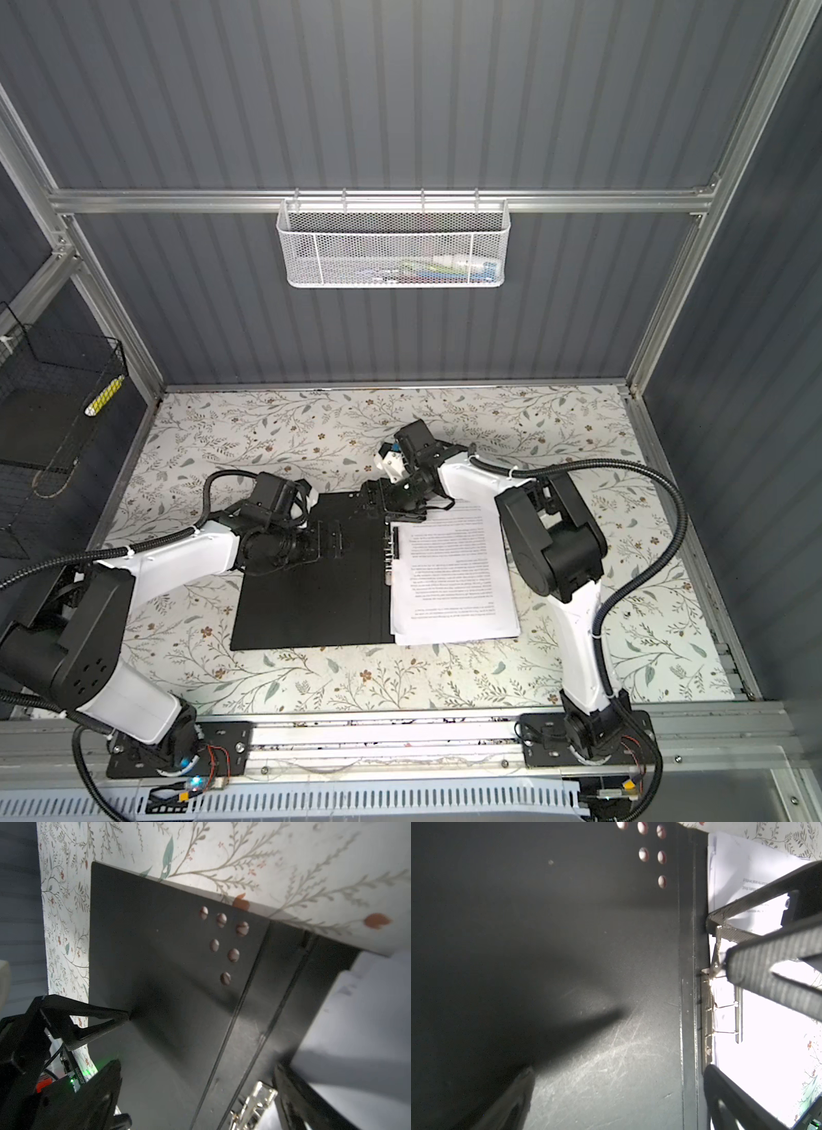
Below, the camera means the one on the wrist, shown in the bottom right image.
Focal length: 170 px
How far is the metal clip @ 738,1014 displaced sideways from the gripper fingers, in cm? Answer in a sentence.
In the left-right direction, the metal clip @ 738,1014 is displaced from the claw by 12.8 cm to the right.
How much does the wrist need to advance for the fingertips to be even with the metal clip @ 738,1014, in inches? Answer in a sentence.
To be level with the metal clip @ 738,1014, the gripper must still advance 3.3 in.
